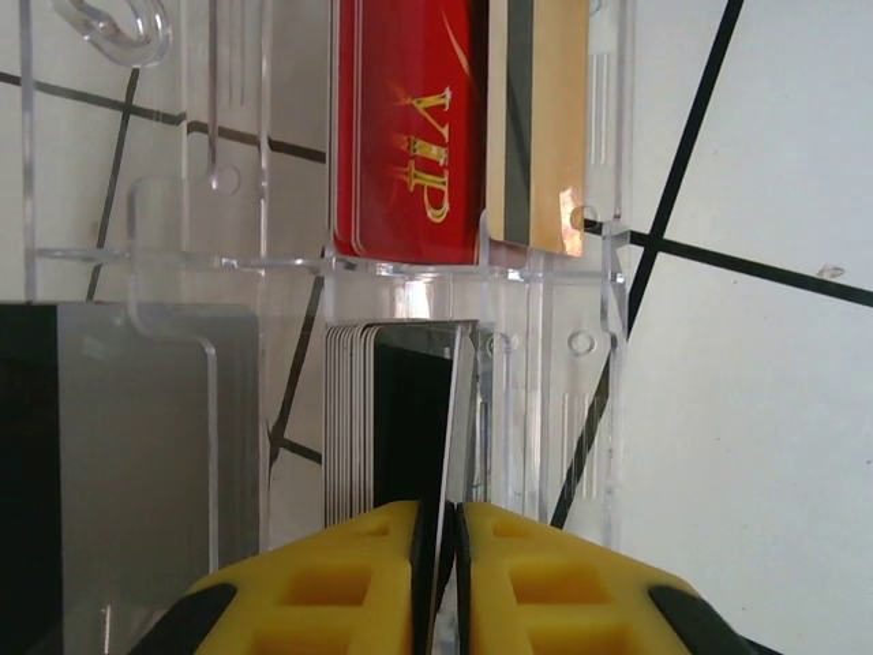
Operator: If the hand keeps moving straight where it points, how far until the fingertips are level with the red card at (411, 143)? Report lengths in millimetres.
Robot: About 47 millimetres along the axis.
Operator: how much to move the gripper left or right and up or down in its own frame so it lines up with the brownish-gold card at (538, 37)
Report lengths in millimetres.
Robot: Shift 23 millimetres to the right and 78 millimetres up.
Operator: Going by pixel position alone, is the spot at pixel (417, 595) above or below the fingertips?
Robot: In the picture, the spot at pixel (417, 595) is below the fingertips.
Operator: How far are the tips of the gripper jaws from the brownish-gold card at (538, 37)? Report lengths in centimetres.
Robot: Around 11.2 centimetres to the brownish-gold card at (538, 37).
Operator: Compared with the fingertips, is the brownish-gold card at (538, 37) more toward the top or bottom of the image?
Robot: The brownish-gold card at (538, 37) is nearer the top of the image than the fingertips.
